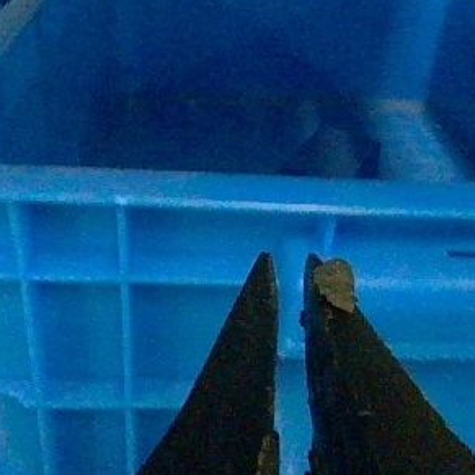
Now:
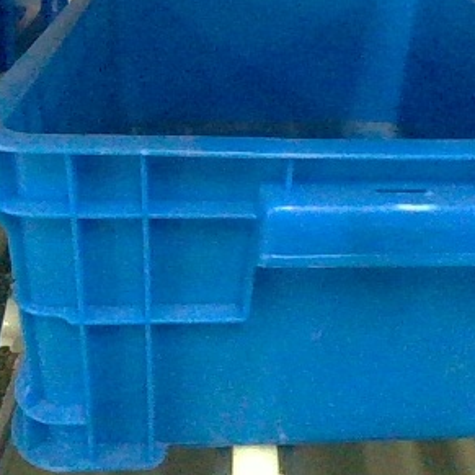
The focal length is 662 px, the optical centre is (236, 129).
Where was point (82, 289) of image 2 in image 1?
[39, 364]
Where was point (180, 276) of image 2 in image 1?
[172, 351]
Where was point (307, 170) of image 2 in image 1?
[352, 223]
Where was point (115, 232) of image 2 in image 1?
[83, 295]
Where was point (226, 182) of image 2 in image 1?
[238, 237]
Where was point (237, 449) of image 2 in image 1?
out of view
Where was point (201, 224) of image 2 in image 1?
[202, 289]
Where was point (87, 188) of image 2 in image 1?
[46, 237]
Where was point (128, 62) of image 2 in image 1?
[125, 25]
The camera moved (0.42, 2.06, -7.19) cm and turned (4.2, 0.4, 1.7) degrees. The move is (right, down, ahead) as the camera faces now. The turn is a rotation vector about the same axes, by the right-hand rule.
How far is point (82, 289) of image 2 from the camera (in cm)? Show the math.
In image 1: (39, 364)
Lens distortion: small
Without the rotation = (39, 364) rotated by (-4.2, -0.4, -1.7) degrees = (36, 427)
Parallax in y = 427 - 289 = 138 px
Pixels from centre = 427 - 129 = 298 px
Depth = (focal length × move down - pixels from centre × move ahead) / parallax = (662 × 2.06 - 298 × (-7.19)) / 138 = (1363.72 - (-2142.62)) / 138 = 3506.34 / 138 = 25.4 cm
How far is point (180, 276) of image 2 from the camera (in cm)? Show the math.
In image 1: (172, 351)
Lens distortion: small
Without the rotation = (172, 351) rotated by (-4.2, -0.4, -1.7) degrees = (173, 409)
Parallax in y = 409 - 276 = 133 px
Pixels from centre = 409 - 129 = 280 px
Depth = (focal length × move down - pixels from centre × move ahead) / parallax = (662 × 2.06 - 280 × (-7.19)) / 133 = (1363.72 - (-2013.2)) / 133 = 3376.92 / 133 = 25.4 cm
